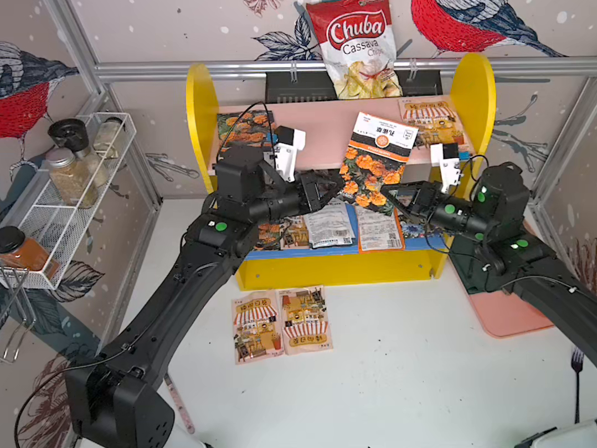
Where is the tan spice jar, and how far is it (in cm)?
(70, 175), 72.5 cm
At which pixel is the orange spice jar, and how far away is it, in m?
(9, 244), 0.597 m
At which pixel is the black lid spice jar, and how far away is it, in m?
(72, 134), 0.744 m
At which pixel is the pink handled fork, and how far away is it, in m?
(189, 427), 0.813 m
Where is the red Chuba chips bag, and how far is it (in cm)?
(355, 32), 83.3 cm
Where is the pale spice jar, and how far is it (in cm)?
(108, 143), 85.0 cm
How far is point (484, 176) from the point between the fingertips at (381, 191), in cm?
18.5
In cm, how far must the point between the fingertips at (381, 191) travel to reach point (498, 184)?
20.4
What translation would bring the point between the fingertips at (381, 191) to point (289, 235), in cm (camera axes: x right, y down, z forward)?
-18.5, 8.1, 23.3
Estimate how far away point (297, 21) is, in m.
0.911
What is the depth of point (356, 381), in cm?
87.4
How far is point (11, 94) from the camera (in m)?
0.743
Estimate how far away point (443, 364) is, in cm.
89.7
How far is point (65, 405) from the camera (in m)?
0.861
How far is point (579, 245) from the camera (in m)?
1.095
